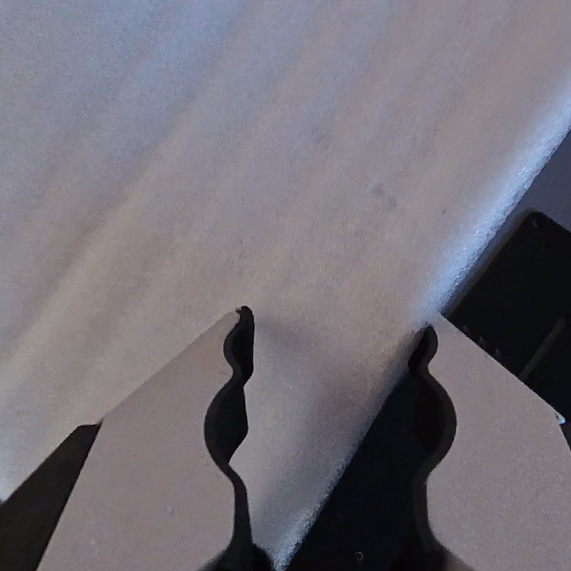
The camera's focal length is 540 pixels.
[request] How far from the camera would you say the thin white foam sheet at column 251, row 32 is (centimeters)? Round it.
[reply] 19 centimetres
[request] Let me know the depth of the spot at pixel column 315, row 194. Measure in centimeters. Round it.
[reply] 16 centimetres
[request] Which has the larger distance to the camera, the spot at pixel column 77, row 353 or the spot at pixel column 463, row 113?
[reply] the spot at pixel column 77, row 353
